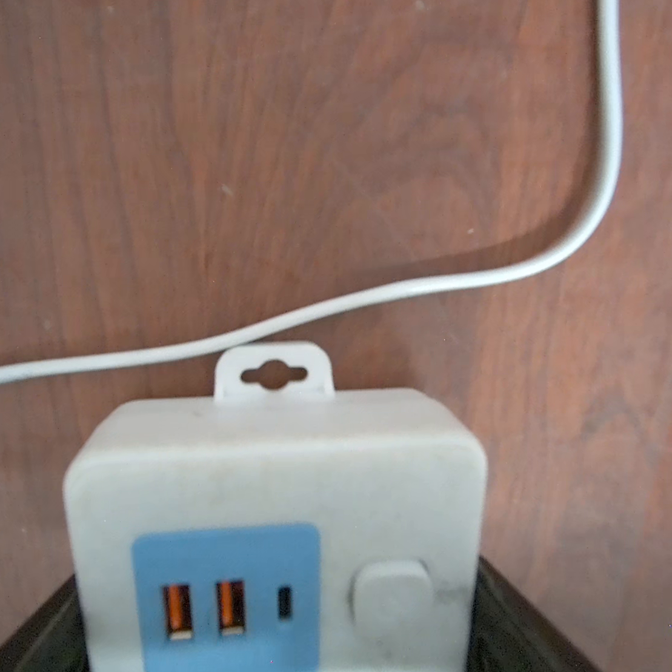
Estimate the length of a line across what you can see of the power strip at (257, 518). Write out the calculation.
Physical size ≈ 7.0 cm
Edge pixels: (67, 518), (480, 518)
Size in the image = 480 − 67 = 413 px
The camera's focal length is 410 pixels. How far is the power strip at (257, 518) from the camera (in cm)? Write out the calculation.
Depth = focal length × physical size / size in the image = 410 × 7.0 / 413 = 6.9 cm
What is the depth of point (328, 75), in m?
0.084
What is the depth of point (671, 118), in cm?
9.1
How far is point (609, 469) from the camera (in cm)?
11.0
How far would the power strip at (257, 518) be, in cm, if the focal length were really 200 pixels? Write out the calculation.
Depth = focal length × physical size / size in the image = 200 × 7.0 / 413 = 3.4 cm
